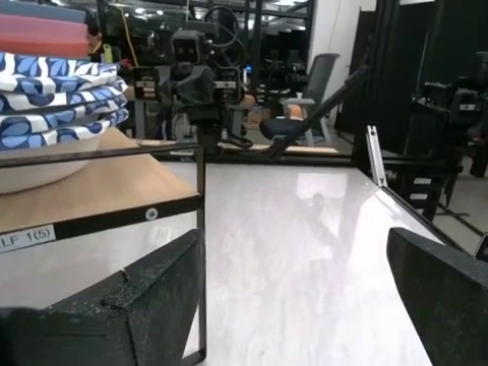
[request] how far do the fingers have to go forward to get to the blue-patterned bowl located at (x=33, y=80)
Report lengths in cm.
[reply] 8.4 centimeters
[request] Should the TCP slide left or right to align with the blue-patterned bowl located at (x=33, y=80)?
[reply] left
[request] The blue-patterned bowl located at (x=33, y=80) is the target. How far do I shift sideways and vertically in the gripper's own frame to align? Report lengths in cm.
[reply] 13.4 centimeters left, 4.9 centimeters up
